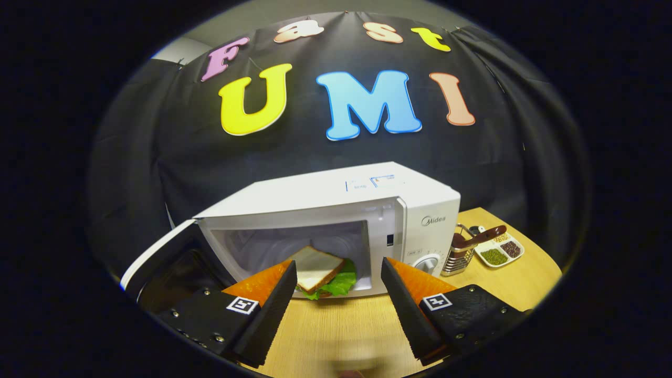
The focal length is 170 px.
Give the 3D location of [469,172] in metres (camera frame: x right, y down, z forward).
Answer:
(0.531, -0.091, 0.524)

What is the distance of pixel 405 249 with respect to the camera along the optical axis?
185 millimetres

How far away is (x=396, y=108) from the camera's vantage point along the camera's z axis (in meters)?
0.496

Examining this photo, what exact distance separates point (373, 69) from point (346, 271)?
72.5 centimetres

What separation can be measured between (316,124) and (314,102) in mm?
96

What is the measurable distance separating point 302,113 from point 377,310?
0.649m

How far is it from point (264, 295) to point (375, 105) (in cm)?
61.2

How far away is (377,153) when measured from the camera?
0.536 m

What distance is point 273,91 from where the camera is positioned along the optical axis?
0.481 m

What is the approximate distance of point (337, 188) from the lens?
0.878ft

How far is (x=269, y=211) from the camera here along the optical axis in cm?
20.0

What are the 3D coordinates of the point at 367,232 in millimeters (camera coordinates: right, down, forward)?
(39, 59, 209)

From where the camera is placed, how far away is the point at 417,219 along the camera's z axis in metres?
0.170

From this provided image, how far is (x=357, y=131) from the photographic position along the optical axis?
52.0 cm

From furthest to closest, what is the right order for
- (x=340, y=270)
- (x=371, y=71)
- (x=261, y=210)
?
(x=371, y=71)
(x=340, y=270)
(x=261, y=210)

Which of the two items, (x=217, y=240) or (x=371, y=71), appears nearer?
(x=217, y=240)

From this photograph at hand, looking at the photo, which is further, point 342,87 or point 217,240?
point 342,87

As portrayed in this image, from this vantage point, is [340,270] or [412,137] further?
[412,137]

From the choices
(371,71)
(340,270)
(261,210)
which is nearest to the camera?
(261,210)

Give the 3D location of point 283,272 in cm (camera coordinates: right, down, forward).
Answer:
(-4.3, 7.2, 11.5)

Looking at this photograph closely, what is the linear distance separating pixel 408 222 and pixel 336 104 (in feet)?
1.660

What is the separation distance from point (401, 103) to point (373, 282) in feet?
1.997

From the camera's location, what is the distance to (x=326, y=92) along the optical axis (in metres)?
0.489
